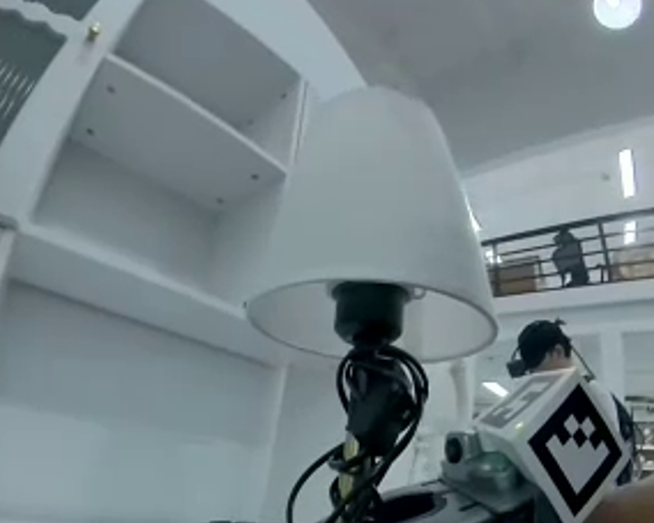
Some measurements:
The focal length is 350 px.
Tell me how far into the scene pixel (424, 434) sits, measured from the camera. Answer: 1434 mm.
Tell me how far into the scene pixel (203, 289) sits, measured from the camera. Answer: 732 mm.
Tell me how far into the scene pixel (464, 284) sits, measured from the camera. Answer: 180 mm.
